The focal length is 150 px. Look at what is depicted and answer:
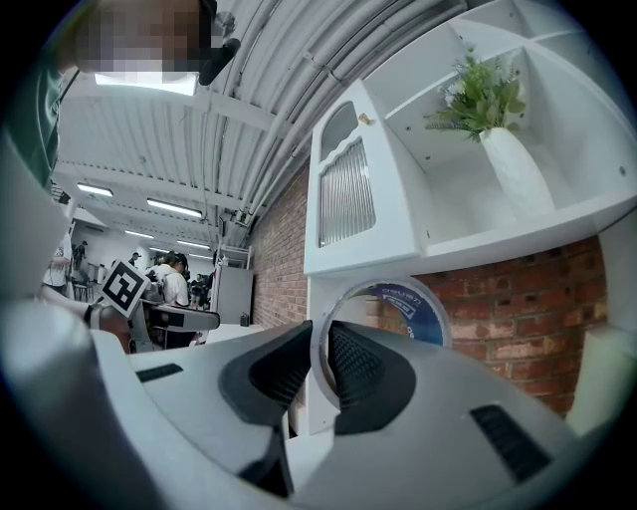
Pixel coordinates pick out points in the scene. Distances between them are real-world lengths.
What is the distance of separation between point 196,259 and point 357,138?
229.91 inches

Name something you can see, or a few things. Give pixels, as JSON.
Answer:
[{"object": "tape", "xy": [418, 310]}]

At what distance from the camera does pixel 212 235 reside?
4.093 m

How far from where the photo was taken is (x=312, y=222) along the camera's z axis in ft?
1.396

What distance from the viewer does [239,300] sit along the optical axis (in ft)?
6.822

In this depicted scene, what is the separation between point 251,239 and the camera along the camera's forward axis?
3.534 metres

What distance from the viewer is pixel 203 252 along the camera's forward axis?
4330 millimetres

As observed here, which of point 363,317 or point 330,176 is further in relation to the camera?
point 363,317

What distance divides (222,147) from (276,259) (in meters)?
1.773

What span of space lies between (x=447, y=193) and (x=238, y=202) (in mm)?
3328

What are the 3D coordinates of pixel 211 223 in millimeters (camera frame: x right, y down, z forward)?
(-3021, -681, 3647)

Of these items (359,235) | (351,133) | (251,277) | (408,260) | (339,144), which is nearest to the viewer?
(408,260)

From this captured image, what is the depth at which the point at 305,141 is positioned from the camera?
126.9 centimetres

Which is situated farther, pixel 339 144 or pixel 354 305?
pixel 354 305

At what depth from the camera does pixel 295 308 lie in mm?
1104

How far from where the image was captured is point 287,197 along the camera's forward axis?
5.866 feet

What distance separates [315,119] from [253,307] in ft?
8.646

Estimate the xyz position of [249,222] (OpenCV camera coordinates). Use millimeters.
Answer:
(-1490, -537, 2987)
